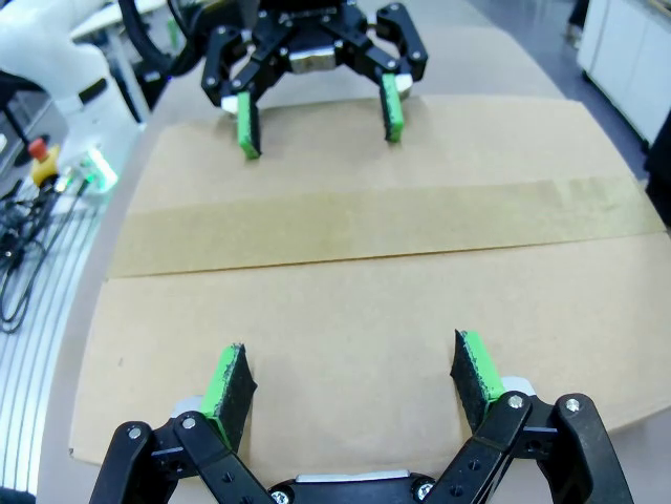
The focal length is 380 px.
Judging by depth only, is the spot at pixel (585, 74) nearer to the viewer than the spot at pixel (258, 403)?
Answer: no
For my depth test, please say which of the spot at pixel (455, 237) and the spot at pixel (546, 300) is the farther object.
Answer: the spot at pixel (455, 237)
which of the spot at pixel (56, 299) and the spot at pixel (70, 27) does the camera see from farther away
Answer: the spot at pixel (56, 299)
How far is the spot at pixel (617, 300) from where the picture was taken?
Answer: about 6 inches
